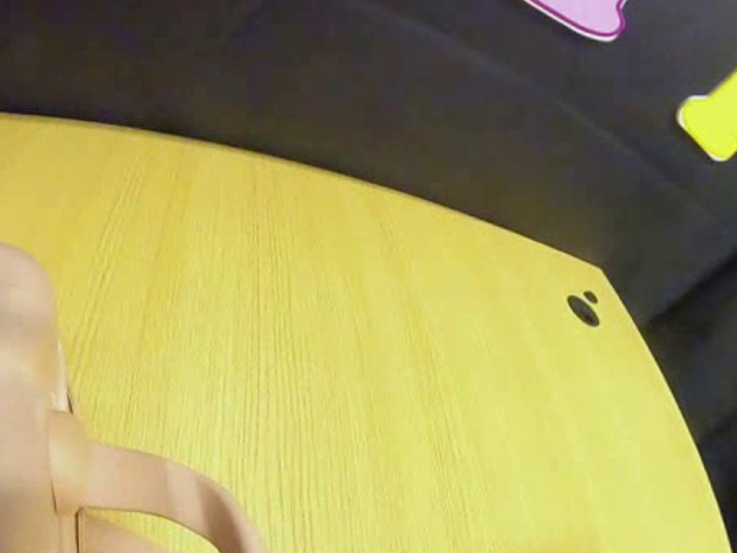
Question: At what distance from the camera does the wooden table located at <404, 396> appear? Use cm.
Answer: The camera is 41.1 cm from the wooden table located at <404, 396>.

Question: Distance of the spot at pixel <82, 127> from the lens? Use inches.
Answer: 19.8 in, roughly.

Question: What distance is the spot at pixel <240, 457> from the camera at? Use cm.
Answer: Roughly 30.8 cm.

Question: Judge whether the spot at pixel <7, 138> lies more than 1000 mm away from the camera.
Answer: No

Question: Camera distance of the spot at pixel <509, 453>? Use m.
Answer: 0.414 m, roughly.

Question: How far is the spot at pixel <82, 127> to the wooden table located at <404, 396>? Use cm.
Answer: I'd say 45.8 cm.

